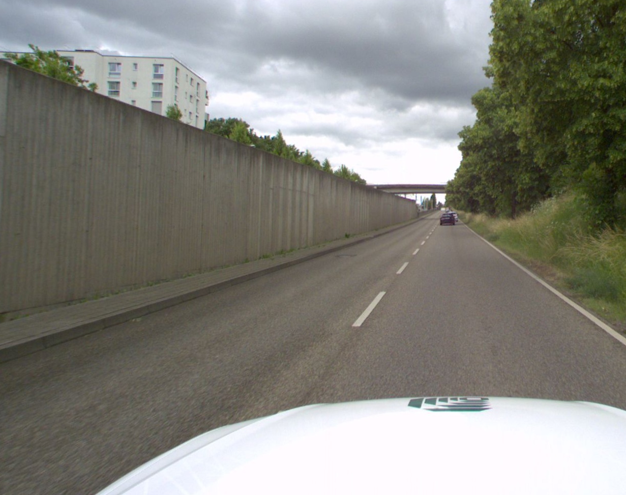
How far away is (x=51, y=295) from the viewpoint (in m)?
8.48

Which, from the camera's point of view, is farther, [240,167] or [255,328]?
[240,167]

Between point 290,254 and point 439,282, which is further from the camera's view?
point 290,254

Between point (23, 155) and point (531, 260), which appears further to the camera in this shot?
point (531, 260)

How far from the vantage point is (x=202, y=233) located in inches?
500

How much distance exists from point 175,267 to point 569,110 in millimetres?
11716

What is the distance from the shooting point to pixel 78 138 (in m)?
8.75

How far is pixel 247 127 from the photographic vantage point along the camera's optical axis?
73307 mm

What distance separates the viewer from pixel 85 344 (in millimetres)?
7045

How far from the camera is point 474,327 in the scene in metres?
6.50

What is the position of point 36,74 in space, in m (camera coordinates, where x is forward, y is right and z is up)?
(7.98, -3.68, 2.42)

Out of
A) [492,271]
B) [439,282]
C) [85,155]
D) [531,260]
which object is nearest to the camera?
[85,155]

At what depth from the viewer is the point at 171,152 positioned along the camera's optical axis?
37.0ft

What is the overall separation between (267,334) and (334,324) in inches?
35.1

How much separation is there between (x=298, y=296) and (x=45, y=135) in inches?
183

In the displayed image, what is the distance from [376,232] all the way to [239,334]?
29449 mm

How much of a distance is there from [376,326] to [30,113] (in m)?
5.58

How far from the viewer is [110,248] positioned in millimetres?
9688

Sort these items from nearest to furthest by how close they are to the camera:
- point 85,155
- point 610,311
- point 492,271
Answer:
1. point 610,311
2. point 85,155
3. point 492,271

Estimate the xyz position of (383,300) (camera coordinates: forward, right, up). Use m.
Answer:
(8.76, 1.30, -0.94)

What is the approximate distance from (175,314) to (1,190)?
277 centimetres

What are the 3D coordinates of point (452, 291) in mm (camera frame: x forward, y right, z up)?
(9400, 2758, -874)

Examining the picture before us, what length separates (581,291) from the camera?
8.27m
